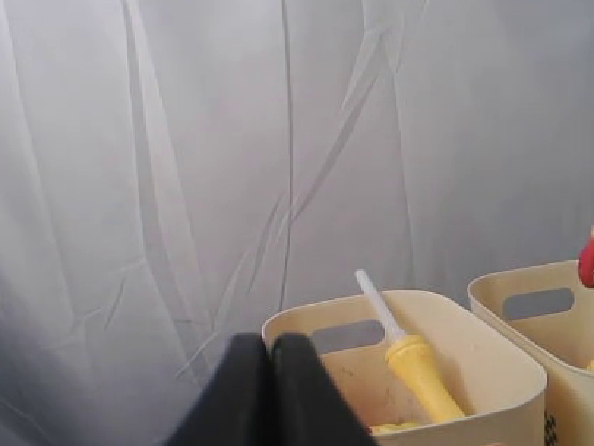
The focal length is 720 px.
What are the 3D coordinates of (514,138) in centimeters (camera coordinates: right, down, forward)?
(26.2, -10.3, 88.3)

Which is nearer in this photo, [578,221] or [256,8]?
[256,8]

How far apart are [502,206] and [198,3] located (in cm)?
44.0

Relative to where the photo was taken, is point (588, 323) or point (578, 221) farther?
point (578, 221)

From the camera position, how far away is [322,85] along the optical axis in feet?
2.712

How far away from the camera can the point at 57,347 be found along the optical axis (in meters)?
0.872

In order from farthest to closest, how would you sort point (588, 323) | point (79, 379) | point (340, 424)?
point (79, 379) > point (588, 323) > point (340, 424)

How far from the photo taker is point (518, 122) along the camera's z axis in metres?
0.878

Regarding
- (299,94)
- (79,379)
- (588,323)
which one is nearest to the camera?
(588,323)

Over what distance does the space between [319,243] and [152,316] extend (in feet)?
0.719

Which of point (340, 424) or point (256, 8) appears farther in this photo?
point (256, 8)

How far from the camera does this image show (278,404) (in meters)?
0.094

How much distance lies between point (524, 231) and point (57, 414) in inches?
24.92

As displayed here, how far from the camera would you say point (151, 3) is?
769 mm

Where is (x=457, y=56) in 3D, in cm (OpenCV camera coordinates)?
(18.7, -19.6, 84.8)

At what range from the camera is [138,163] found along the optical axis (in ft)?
2.654

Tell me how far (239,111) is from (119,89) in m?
0.136

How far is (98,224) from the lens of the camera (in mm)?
822

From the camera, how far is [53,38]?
0.759 metres

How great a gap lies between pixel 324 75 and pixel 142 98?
208 millimetres

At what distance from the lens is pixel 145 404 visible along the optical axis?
35.59 inches

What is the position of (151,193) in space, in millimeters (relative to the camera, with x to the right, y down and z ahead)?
(-168, -34, 820)

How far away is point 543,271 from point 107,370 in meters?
0.518
